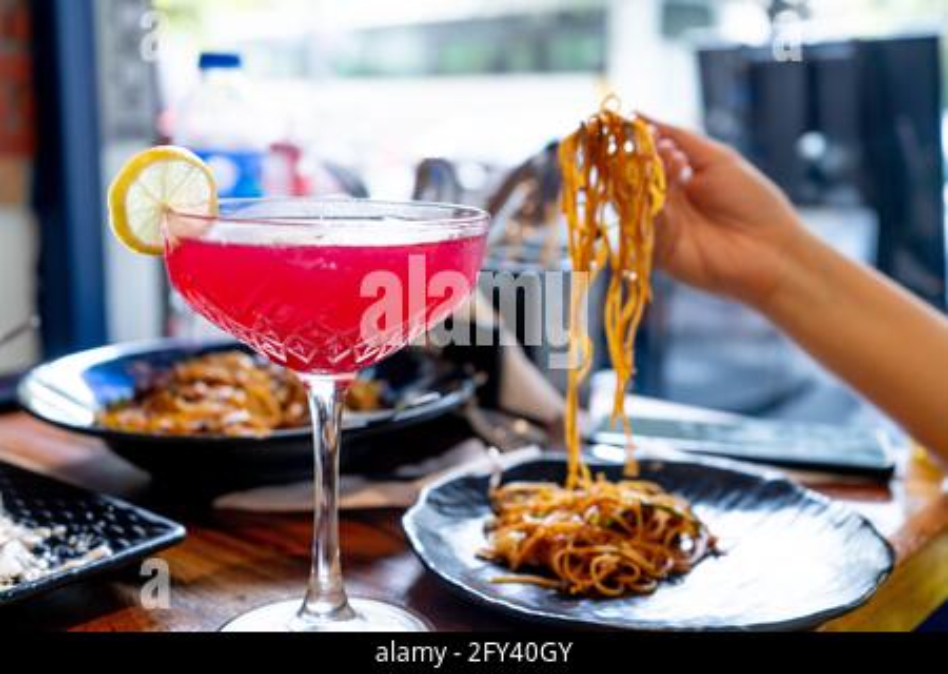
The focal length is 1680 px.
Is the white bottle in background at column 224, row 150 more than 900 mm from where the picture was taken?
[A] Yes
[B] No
A
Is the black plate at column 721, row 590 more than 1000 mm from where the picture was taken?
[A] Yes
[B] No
B
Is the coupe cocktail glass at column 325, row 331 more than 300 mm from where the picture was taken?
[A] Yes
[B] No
A
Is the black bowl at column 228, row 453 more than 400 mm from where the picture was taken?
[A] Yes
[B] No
A
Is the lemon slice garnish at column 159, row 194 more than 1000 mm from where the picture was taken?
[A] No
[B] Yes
A
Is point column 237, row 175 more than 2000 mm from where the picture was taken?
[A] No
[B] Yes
A
